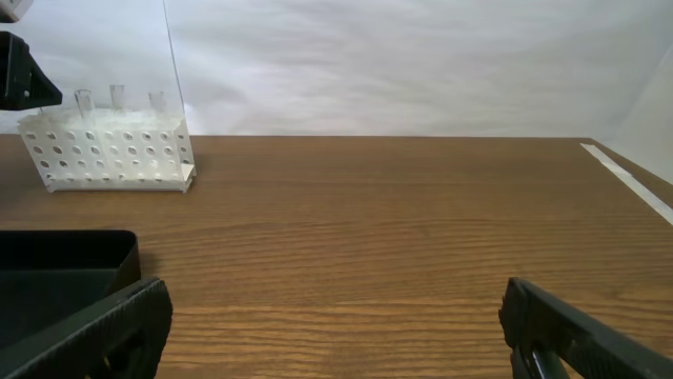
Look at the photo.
Query: How much farther forward along the gripper's axis is the tray at pixel [63, 262] than the fingertips in inches?
Result: ~5.8 inches
Query: Along the gripper's pointing direction, how far is the fingertip plane from the rack at pixel [110, 155] in inches?
Result: ~11.5 inches
Query: What is the lateral distance, with direction, from the gripper tips to the tray at pixel [63, 262] in inches?
Result: left by 10.6 inches
